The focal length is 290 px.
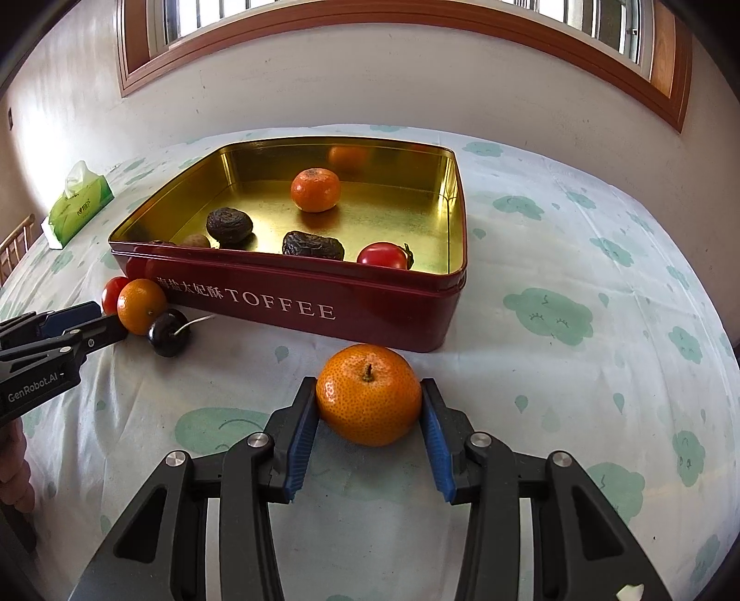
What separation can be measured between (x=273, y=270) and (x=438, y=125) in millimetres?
545

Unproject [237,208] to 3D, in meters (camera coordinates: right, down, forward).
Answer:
(-0.125, -0.100, 0.236)

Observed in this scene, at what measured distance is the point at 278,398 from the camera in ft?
0.41

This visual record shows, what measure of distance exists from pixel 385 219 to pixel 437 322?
0.405ft

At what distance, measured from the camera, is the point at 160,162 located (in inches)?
15.34

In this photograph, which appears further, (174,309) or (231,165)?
(231,165)

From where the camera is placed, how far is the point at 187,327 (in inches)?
5.35

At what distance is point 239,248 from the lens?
19.6 cm

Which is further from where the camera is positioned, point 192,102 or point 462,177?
point 192,102

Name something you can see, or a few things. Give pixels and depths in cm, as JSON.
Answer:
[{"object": "orange", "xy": [369, 398], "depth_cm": 9.5}, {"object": "red toffee tin", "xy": [287, 308], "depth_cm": 13.8}, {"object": "small tomato", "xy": [383, 256], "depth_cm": 15.3}, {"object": "mandarin", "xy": [316, 190], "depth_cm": 20.2}]

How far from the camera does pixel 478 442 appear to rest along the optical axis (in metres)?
0.07

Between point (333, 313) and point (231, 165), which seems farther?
point (231, 165)

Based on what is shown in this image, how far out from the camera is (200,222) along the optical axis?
0.22m

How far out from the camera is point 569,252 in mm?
206

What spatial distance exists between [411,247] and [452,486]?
0.16 meters

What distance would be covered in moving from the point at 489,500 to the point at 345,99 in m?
0.65

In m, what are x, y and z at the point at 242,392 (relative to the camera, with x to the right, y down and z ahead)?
(-0.062, 0.039, 0.126)

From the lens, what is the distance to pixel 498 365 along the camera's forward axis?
0.14m
